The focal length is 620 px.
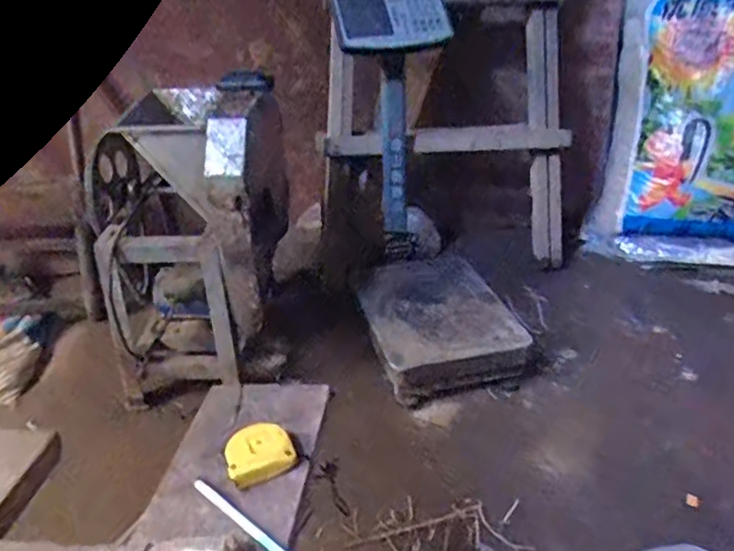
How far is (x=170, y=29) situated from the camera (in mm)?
1657

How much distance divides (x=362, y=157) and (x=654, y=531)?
3.458 feet

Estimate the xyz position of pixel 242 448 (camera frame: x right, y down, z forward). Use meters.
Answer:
(-0.112, 0.154, 0.551)

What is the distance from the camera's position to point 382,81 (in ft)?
4.86

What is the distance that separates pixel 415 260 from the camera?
1563 mm

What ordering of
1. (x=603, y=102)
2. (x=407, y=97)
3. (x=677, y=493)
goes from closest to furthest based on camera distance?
1. (x=677, y=493)
2. (x=407, y=97)
3. (x=603, y=102)

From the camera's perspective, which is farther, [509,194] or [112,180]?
[509,194]

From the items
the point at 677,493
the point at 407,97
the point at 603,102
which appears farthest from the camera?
the point at 603,102

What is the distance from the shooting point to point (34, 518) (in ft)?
3.44

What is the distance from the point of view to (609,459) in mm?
1260

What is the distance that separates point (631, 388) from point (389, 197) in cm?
72.2

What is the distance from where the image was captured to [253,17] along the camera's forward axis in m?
1.59

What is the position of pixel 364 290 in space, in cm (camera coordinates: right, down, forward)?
(-0.5, 3.3, 137.2)

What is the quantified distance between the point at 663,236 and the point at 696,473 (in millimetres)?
646

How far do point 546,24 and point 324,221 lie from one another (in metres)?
0.79

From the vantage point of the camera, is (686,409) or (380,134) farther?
(380,134)

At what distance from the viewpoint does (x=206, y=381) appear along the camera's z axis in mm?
1300

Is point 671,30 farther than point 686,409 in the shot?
Yes

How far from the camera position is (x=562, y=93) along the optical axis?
5.550 ft

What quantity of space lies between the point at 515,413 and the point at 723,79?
0.96 metres

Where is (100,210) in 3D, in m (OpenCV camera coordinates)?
(-0.542, -0.131, 1.252)

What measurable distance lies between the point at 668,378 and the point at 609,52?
91.4 cm

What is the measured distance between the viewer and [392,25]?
1.39 meters
